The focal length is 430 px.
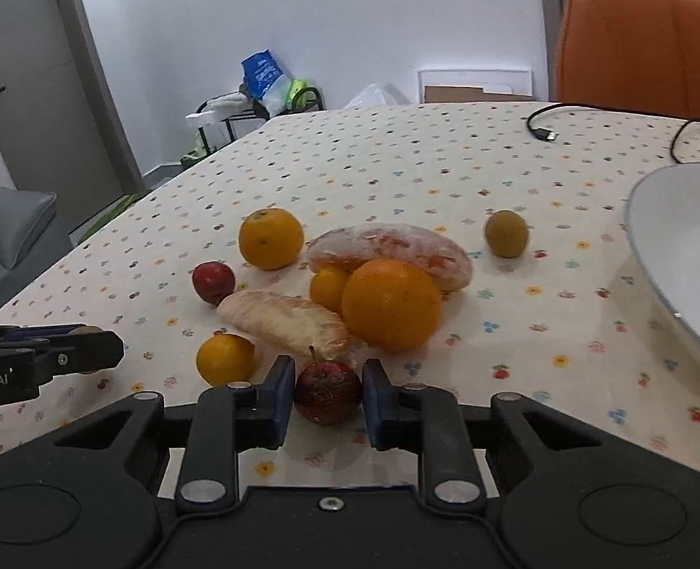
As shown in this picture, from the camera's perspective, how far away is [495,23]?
133.4 cm

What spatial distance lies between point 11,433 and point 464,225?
0.300m

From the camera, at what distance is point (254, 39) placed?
1.788m

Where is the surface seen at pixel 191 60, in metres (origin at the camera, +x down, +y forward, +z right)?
(-1.209, 2.015, -0.855)

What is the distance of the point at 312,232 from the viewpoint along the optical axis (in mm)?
290

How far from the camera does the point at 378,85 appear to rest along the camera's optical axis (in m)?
1.576

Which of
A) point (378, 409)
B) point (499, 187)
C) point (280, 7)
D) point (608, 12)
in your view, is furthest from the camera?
point (280, 7)

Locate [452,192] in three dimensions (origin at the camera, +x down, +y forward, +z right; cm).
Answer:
(-6.5, 29.9, 7.4)

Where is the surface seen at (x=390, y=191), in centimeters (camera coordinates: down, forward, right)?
(-6.9, 31.8, 3.0)

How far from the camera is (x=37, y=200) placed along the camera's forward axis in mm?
1254

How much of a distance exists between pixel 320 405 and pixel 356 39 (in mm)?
1813

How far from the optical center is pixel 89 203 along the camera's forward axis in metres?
2.388

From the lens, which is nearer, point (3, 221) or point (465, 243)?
point (465, 243)

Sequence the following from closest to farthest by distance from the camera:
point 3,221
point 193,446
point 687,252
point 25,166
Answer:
point 193,446
point 687,252
point 3,221
point 25,166

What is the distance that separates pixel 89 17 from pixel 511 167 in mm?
2817

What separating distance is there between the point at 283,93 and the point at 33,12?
5.708ft

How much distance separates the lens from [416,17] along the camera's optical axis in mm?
1444

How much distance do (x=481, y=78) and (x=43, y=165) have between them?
7.825 ft

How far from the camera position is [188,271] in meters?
0.280

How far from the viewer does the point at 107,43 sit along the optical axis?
2.087m

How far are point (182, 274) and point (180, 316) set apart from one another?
49 mm

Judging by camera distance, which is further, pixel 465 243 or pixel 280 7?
pixel 280 7

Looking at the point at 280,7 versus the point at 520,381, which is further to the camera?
the point at 280,7
